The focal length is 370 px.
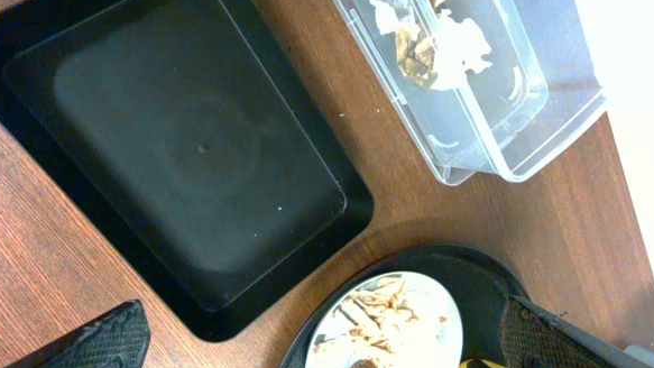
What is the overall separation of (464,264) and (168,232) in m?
0.314

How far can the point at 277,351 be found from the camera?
34.7cm

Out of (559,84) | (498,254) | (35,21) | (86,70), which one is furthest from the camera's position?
(498,254)

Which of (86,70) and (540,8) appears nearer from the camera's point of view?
(86,70)

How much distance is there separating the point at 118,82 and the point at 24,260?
0.495ft

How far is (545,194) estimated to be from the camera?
463 mm

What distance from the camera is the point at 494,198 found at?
1.418 feet

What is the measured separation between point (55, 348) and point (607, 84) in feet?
1.477

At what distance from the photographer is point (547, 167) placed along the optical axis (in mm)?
460

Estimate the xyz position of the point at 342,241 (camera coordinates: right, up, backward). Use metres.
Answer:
(0.015, -0.054, -0.340)

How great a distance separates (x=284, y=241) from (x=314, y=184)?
61 mm

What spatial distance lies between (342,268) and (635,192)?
1.553 feet

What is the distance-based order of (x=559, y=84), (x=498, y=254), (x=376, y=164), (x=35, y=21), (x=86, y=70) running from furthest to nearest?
1. (x=498, y=254)
2. (x=559, y=84)
3. (x=376, y=164)
4. (x=86, y=70)
5. (x=35, y=21)

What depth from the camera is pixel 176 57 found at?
0.973ft

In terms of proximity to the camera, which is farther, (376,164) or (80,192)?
(376,164)

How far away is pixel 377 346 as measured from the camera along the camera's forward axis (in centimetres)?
36.9

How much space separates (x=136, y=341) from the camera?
0.089 m

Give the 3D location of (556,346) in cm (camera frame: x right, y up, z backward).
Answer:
(4.6, -3.3, -7.2)

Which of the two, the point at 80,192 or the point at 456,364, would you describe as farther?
the point at 456,364

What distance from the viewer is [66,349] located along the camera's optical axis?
6.7cm

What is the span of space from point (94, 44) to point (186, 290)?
208 mm

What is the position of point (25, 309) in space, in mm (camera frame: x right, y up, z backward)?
(-228, -94, -272)

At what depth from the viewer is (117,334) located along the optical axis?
8.1cm
